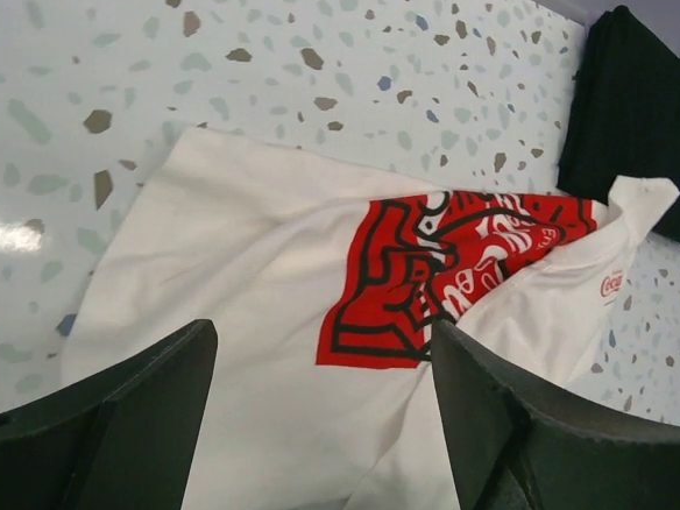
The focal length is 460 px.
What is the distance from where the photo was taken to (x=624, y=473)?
48mm

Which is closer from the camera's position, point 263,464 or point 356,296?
point 263,464

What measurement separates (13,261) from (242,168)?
0.159 metres

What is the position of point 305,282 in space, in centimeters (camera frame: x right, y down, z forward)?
(-2.7, 2.2, 36.0)

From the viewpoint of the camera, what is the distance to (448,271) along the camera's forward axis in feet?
1.335

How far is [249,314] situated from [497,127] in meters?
0.317

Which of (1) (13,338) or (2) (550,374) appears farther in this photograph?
(2) (550,374)

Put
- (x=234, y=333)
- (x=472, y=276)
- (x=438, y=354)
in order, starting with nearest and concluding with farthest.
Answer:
(x=438, y=354), (x=234, y=333), (x=472, y=276)

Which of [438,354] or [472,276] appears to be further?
[472,276]

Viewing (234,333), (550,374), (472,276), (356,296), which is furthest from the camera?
(550,374)

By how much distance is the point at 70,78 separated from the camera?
29.8cm

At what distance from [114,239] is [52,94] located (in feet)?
0.328

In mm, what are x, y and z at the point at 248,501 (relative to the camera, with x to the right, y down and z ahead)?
(-67, 179, 329)

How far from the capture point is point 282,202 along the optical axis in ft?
1.168

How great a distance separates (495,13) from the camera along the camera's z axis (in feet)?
1.563

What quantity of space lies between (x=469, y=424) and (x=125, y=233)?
272mm

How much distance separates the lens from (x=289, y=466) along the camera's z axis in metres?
0.344

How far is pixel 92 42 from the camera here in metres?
0.305

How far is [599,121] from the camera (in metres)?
0.490

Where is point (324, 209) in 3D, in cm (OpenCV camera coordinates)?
(-1.3, -3.7, 37.0)

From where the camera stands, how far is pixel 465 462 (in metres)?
0.108

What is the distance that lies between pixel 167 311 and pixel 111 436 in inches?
9.66

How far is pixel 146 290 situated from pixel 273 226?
4.00 inches
